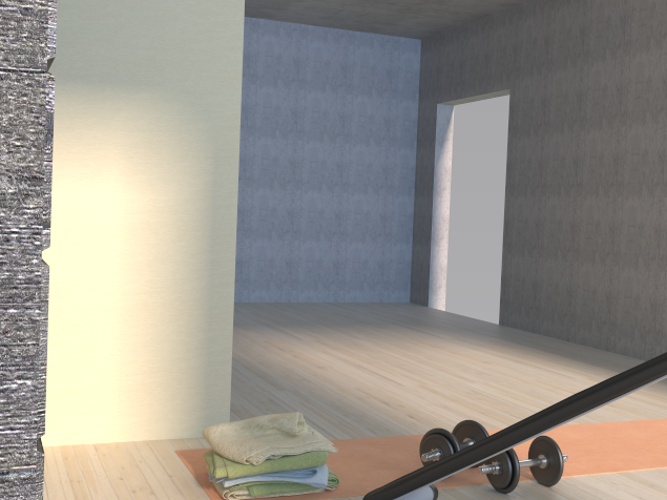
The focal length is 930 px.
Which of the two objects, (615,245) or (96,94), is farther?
(615,245)

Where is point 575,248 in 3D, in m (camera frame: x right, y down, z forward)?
(1.85, -0.01, 7.01)

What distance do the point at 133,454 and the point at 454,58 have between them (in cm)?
638

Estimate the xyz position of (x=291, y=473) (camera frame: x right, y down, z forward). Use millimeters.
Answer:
(-132, 713, 2993)

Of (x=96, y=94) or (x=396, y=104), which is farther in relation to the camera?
(x=396, y=104)

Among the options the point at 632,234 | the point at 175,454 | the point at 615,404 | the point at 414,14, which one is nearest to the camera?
the point at 175,454

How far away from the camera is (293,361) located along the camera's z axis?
5713mm

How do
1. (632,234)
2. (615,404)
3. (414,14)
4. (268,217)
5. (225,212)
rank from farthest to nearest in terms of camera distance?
(268,217) > (414,14) > (632,234) > (615,404) > (225,212)

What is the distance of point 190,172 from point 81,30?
652mm

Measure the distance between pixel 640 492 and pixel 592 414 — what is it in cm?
128

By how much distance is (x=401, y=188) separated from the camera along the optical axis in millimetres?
9749

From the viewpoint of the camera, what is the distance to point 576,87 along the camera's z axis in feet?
23.1

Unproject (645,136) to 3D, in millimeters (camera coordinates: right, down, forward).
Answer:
(2142, -784, 6253)

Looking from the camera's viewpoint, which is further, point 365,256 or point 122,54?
point 365,256

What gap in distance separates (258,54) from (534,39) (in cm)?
283

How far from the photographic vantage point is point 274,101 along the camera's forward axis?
9235 mm

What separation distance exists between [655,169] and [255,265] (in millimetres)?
4337

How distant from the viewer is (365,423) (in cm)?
409

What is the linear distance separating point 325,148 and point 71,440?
615cm

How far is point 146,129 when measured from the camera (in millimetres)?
3643

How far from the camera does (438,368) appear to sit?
5637mm

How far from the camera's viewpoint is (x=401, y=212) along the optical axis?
9.76m

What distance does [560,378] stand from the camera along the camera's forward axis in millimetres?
5391
